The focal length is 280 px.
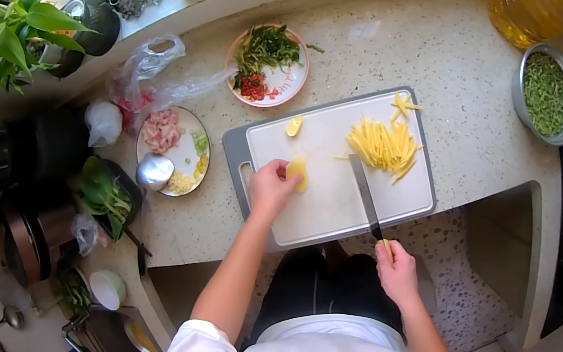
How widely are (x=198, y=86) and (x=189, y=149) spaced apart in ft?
0.51

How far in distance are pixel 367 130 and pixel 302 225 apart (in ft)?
0.83

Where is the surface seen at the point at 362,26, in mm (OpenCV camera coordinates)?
(175, -331, 533)

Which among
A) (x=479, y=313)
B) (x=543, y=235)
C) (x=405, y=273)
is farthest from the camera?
(x=479, y=313)

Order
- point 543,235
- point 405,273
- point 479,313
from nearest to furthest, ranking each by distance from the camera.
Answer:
point 405,273
point 543,235
point 479,313

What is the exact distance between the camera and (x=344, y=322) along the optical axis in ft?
1.80

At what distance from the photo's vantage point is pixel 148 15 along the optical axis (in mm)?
457

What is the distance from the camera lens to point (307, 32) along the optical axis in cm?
55.2

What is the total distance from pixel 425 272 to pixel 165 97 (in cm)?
135.9

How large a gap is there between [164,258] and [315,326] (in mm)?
434

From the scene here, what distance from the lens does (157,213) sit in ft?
2.23

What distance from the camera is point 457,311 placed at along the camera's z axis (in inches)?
53.19

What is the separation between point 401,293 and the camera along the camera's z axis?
43.5 cm

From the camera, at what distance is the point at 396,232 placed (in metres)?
1.35

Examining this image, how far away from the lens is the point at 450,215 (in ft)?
4.23

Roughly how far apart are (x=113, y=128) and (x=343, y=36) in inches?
22.52

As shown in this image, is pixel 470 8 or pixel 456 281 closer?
pixel 470 8

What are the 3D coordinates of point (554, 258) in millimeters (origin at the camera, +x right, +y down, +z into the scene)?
(862, 292, 533)

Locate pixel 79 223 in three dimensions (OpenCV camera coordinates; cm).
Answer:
(-54.8, 13.7, 59.7)

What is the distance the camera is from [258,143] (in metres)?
0.60

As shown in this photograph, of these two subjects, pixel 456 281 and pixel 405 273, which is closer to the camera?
pixel 405 273

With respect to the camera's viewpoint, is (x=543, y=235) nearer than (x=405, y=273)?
No

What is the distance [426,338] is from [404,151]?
37.9cm
